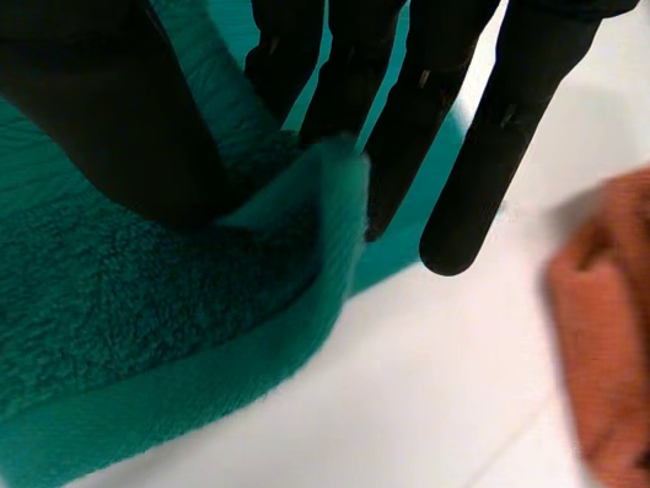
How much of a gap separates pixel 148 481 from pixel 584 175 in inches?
13.53

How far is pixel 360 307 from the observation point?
0.697ft

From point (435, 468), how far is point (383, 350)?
61 millimetres

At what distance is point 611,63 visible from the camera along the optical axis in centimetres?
43.1

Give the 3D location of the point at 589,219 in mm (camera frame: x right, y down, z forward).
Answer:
(182, -17, 344)

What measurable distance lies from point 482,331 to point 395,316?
62 mm

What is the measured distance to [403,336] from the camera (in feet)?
0.735

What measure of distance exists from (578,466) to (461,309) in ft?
0.421

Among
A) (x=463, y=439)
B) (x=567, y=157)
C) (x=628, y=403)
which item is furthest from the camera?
(x=567, y=157)

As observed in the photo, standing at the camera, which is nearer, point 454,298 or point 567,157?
point 454,298

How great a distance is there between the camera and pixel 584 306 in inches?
10.65

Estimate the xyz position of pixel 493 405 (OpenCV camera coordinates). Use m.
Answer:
(0.087, 0.083, 0.252)

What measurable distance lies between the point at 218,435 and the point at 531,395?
0.614 feet

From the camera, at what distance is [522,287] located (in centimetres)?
28.6

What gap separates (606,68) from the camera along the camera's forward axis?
0.420m

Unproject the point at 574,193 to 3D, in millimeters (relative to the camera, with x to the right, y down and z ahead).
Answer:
(172, -35, 344)

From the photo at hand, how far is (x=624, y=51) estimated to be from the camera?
456mm

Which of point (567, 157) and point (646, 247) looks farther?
point (567, 157)

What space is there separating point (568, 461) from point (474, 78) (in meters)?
0.232

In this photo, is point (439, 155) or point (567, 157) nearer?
point (439, 155)

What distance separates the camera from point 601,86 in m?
0.407

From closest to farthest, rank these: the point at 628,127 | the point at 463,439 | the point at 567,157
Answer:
the point at 463,439, the point at 567,157, the point at 628,127

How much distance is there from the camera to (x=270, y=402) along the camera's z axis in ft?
0.585
